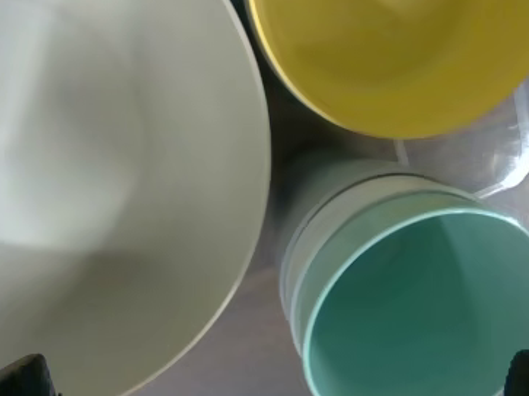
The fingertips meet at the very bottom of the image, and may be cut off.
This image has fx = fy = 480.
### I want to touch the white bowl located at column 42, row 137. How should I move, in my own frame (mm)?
left 101, up 13, forward 118

